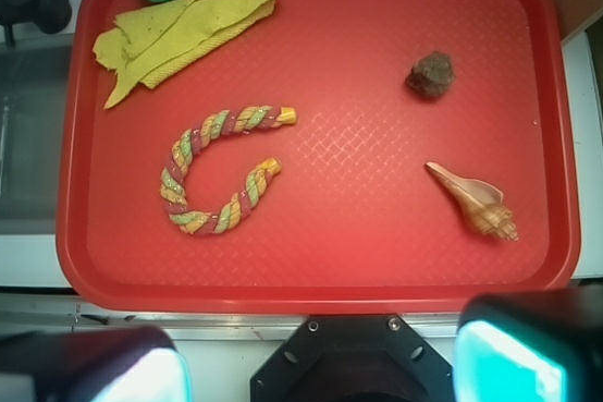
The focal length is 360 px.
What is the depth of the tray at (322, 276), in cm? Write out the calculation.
Actual size ≈ 41.0 cm
Opposite edges: (64, 131), (568, 131)
Size in the image = 568 − 64 = 504 px
Depth = focal length × actual size / size in the image = 360 × 41.0 / 504 = 29.3 cm
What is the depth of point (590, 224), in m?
0.291
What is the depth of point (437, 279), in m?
0.284
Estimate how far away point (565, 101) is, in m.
0.283
